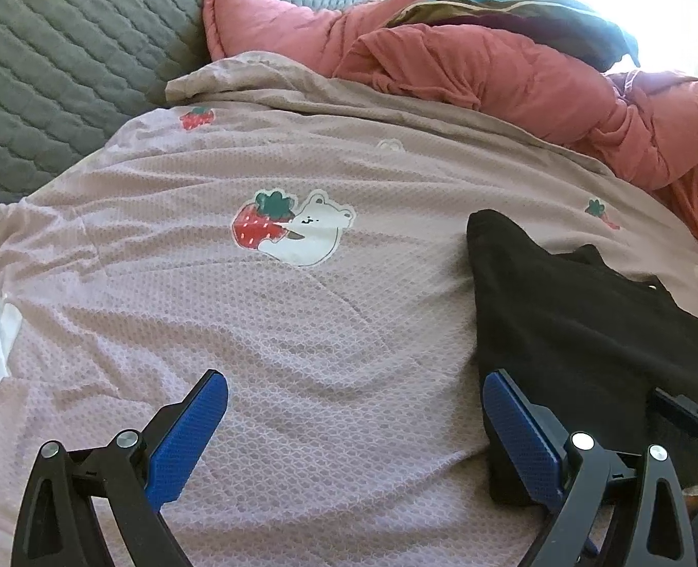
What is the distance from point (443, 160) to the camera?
35.6 centimetres

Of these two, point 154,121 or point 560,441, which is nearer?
point 560,441

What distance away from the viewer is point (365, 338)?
0.183 meters

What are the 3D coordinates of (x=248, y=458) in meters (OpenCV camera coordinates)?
(-0.046, 0.080, 0.124)

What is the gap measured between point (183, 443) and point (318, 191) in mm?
232

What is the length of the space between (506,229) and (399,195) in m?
0.100

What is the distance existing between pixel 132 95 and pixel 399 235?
49.9 cm

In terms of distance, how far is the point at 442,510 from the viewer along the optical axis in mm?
111

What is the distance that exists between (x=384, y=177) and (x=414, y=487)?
26.6 cm

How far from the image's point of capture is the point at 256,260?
21.4 cm

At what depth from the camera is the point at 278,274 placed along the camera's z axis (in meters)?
0.209

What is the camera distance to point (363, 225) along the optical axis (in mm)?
252

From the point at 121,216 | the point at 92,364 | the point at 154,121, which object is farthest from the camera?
the point at 154,121

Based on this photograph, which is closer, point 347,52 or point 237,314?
point 237,314

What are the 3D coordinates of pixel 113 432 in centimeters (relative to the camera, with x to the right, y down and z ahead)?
(-12.2, 7.6, 11.6)

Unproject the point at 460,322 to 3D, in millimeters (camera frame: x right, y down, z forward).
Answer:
(73, 26, 200)

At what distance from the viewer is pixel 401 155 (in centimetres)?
34.1

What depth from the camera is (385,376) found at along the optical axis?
0.550 feet

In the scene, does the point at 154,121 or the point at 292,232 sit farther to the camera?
the point at 154,121

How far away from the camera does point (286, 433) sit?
13.7 cm

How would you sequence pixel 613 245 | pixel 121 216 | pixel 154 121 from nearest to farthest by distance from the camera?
1. pixel 121 216
2. pixel 613 245
3. pixel 154 121

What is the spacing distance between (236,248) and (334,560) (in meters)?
0.202

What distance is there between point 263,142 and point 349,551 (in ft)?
1.194
